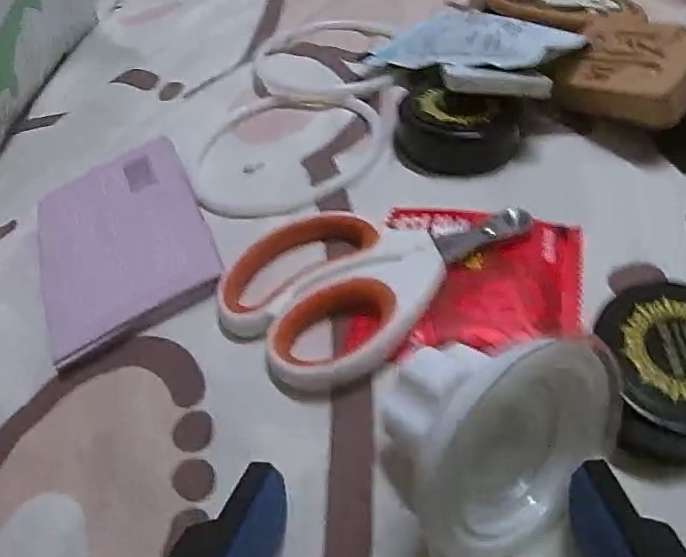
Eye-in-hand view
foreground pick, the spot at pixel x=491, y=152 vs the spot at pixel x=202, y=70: the spot at pixel x=491, y=152
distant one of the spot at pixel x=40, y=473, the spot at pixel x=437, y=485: the spot at pixel x=40, y=473
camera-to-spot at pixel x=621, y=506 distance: 85 millimetres
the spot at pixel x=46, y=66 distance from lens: 301 millimetres
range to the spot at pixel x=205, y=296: 168 millimetres
